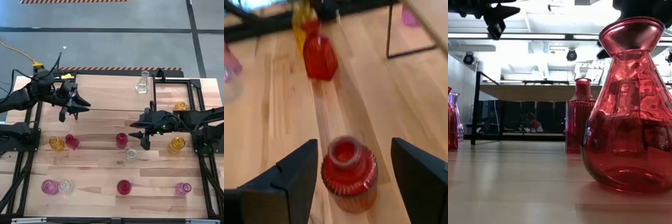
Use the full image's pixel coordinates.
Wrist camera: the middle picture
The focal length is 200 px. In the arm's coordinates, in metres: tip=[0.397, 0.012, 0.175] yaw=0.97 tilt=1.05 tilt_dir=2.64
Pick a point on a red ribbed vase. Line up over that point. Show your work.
Red ribbed vase: pixel (347, 169)
Where the gripper would land: (368, 219)
Error right in the image ≈ -0.012 m
Error up in the image ≈ 0.018 m
Image right, in the arm's axes = (cos(yaw), sin(yaw)) = (cos(0.97), sin(0.97)) = (0.565, 0.825)
Image up, in the arm's axes = (-sin(yaw), cos(yaw)) = (-0.825, 0.565)
Move = error right × image right + error up × image up = -0.012 × (0.565, 0.825) + 0.018 × (-0.825, 0.565) = (-0.022, 0.000) m
Target = tip + move = (0.397, 0.012) + (-0.022, 0.000) = (0.375, 0.012) m
Distance to move = √((-0.022)² + 0.000²) = 0.022 m
Lined up already (within 0.02 m)? 0.022 ≥ 0.02, so no
